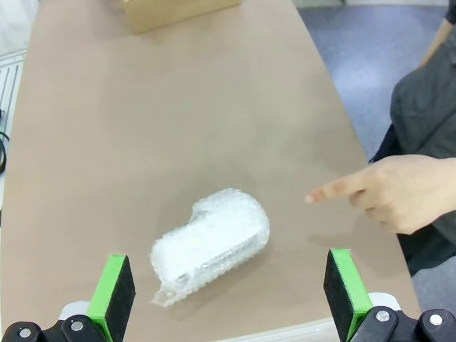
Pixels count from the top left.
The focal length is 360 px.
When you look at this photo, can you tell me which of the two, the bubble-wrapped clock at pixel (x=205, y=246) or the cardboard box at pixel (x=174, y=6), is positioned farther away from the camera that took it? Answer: My answer is the cardboard box.
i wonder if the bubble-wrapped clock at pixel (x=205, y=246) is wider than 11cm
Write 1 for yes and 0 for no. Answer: 0
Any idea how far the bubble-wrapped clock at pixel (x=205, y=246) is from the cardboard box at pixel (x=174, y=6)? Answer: Looks like 50.1cm.
